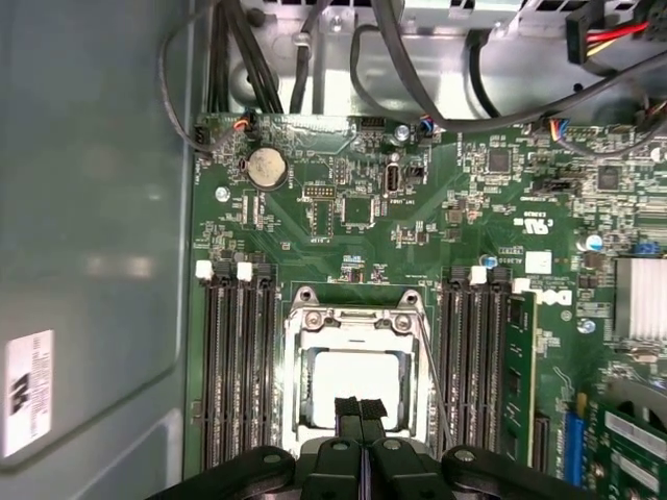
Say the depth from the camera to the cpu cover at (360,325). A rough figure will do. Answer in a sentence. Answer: Looking through the camera, the cpu cover at (360,325) is about 213 mm away.
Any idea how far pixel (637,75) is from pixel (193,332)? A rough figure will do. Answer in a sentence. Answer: The distance from pixel (637,75) to pixel (193,332) is 272 mm.
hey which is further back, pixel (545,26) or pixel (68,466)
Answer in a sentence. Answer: Of the pair pixel (545,26) and pixel (68,466), the one farther out is pixel (545,26).
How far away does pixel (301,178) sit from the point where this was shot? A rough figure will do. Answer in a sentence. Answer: The range from the camera to pixel (301,178) is 220 mm.
